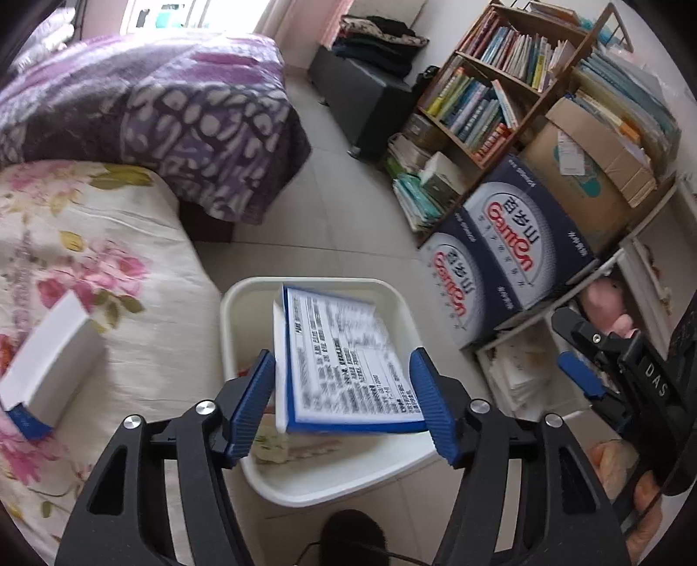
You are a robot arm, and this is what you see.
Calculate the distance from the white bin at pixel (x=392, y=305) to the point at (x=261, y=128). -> ~34.0cm
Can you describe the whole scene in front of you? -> You are looking into a cluttered room with patterned bedding on the left and shelves of books and cardboard boxes on the right. Your gripper's blue-tipped fingers are around a flat blue and white item covered in printed text, above a white tub. The floor is covered in pale tiles.
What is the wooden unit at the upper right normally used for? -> Storing books
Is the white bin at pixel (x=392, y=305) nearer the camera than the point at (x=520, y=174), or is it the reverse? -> the white bin at pixel (x=392, y=305)
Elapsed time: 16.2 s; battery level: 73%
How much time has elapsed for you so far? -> The elapsed time is 16.2 s.
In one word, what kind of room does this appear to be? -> Bedroom
